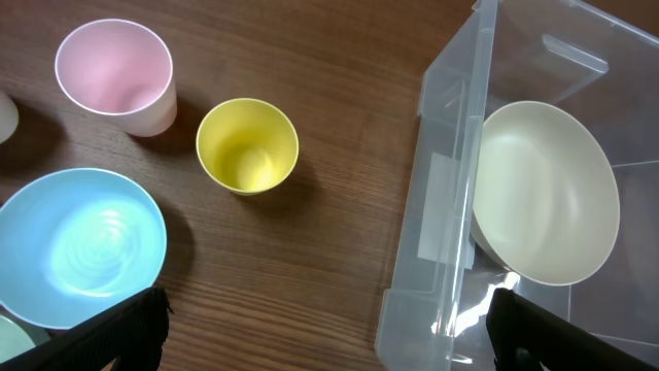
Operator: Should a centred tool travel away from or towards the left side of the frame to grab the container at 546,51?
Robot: away from
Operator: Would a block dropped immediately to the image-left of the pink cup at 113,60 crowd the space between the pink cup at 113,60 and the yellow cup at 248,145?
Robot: no
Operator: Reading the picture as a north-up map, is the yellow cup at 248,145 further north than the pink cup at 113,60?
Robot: no
